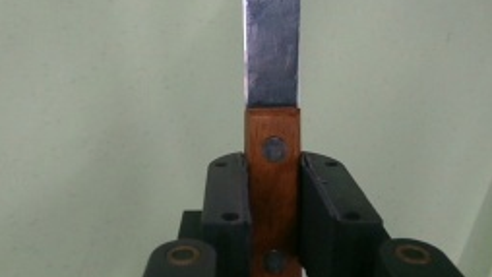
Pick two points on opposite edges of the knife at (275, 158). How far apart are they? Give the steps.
Actual size ≈ 1.2 cm
Opposite edges: (246, 158), (299, 158)
Size in the image = 299 - 246 = 53 px
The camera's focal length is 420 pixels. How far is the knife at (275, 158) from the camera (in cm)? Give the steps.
Distance = focal length * actual size / size in the image = 420 * 1.2 / 53 = 9.5 cm
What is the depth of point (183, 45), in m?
0.166
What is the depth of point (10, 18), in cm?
14.9
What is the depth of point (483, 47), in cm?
21.3
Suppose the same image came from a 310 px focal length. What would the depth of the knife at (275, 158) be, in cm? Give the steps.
Distance = focal length * actual size / size in the image = 310 * 1.2 / 53 = 7.0 cm
